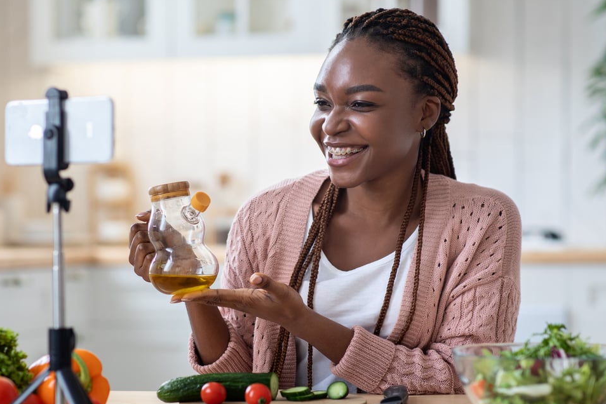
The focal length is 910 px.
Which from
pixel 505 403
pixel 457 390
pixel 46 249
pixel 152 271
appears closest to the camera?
pixel 505 403

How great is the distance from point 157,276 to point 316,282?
0.57m

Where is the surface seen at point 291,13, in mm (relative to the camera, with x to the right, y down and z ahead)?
(-50, -800, 3887)

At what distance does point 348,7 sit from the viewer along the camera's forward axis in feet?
12.7

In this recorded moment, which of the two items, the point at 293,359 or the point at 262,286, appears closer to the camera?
the point at 262,286

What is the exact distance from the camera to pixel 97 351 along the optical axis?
3.59 meters

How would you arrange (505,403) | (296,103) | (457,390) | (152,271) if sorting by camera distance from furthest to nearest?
(296,103) → (457,390) → (152,271) → (505,403)

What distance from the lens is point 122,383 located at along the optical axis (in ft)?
11.8

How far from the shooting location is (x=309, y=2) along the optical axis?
3.85 m

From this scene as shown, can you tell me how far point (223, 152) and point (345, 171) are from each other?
8.34 feet

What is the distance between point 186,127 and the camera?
14.0 feet

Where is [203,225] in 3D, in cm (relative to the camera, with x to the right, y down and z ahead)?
(-15, 4, 135)

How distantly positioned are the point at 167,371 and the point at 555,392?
104 inches

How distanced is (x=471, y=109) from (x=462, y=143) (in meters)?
0.16

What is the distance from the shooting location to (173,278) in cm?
131

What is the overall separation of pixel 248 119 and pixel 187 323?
43.9 inches

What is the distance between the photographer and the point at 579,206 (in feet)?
13.2

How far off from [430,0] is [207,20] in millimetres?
952

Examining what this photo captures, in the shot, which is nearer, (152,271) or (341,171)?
(152,271)

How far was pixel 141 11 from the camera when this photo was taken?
3.97 metres

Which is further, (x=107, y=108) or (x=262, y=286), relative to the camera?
(x=262, y=286)

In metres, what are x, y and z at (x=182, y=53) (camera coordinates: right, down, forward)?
(-0.51, -0.64, 3.90)

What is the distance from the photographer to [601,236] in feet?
13.2
